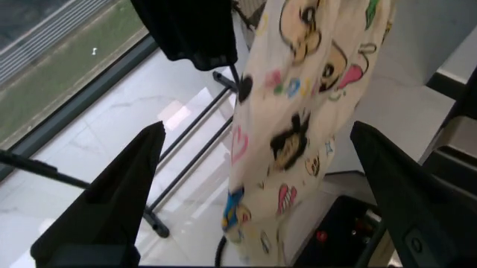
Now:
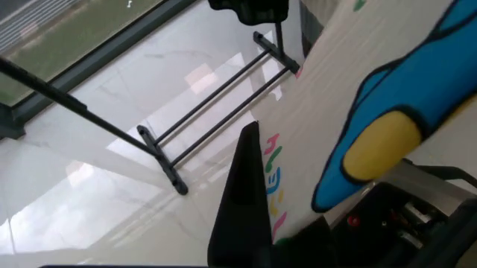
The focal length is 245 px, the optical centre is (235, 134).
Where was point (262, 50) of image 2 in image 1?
[224, 86]
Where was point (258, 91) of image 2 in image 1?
[226, 123]
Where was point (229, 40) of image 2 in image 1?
[192, 81]
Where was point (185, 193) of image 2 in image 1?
[167, 235]
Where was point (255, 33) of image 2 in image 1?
[214, 72]
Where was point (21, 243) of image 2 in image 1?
out of view
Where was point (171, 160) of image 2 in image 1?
[149, 204]
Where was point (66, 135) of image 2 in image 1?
[38, 196]
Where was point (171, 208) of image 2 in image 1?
[154, 253]
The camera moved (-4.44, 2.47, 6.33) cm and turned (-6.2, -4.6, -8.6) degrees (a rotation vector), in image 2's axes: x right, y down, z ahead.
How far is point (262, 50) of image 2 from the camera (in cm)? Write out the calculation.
In image 1: (224, 86)
Lens distortion: small
With the camera's turn undone = (224, 86) rotated by (6.2, 4.6, 8.6) degrees = (253, 58)
Parallax in x = 253 - 262 = -9 px, too small to triangulate
Estimated depth: about 121.4 cm
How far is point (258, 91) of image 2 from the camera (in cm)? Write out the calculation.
In image 1: (226, 123)
Lens distortion: small
With the camera's turn undone = (226, 123) rotated by (6.2, 4.6, 8.6) degrees = (249, 97)
Parallax in x = 249 - 258 = -9 px, too small to triangulate
Estimated depth: about 111.5 cm
